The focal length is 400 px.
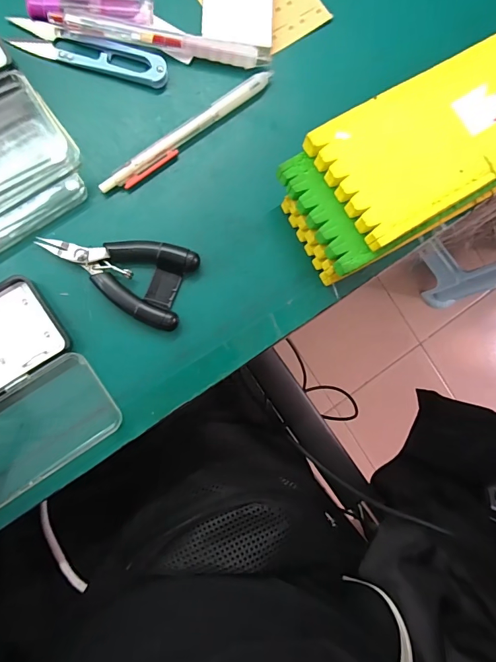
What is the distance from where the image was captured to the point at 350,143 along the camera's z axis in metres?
0.232

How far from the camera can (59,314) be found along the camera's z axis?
0.821 ft

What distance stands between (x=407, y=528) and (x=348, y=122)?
37.7 centimetres

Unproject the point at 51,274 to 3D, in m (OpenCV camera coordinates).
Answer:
(-0.124, -0.036, 0.248)

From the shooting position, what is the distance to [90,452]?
0.245 metres

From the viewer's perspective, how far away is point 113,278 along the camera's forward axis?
0.251 m

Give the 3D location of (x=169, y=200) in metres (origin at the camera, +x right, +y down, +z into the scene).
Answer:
(-0.053, -0.088, 0.264)

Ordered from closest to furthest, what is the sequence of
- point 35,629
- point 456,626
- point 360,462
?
point 35,629 → point 456,626 → point 360,462

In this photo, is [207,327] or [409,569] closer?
[207,327]

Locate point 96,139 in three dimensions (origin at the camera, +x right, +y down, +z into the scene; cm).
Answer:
(-9.9, -12.5, 25.4)

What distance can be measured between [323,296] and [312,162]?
3.48 inches

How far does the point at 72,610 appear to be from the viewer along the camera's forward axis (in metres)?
0.305

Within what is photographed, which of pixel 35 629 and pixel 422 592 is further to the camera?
pixel 422 592

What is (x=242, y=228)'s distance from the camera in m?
0.265

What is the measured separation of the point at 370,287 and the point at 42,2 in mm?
964

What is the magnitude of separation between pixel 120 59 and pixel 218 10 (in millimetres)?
75

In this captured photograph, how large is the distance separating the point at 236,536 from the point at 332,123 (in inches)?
11.83

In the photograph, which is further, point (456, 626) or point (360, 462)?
point (360, 462)

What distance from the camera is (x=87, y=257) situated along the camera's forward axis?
246mm

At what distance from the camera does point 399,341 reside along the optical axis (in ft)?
3.699

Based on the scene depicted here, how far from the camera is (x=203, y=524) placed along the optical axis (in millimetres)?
317

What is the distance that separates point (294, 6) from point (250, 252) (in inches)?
7.34

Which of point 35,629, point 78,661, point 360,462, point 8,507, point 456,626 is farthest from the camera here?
point 360,462
